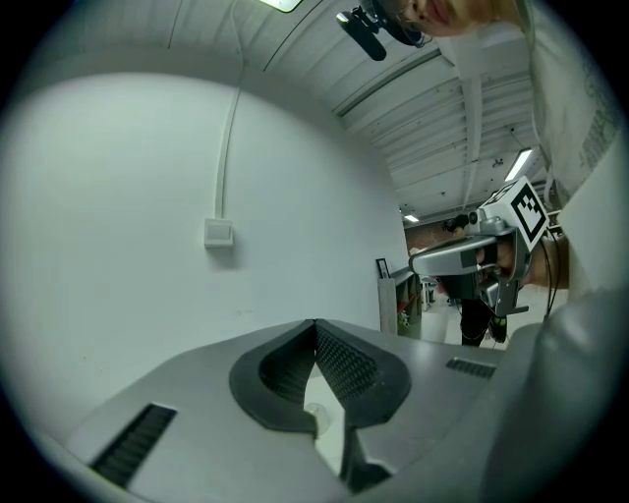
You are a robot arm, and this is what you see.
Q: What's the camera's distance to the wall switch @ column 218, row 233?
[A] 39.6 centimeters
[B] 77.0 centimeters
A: A
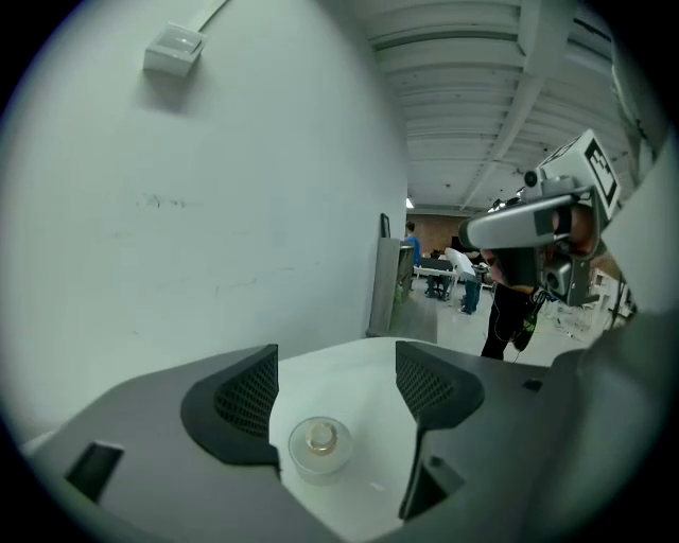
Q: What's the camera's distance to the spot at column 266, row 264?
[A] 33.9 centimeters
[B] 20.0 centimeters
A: A
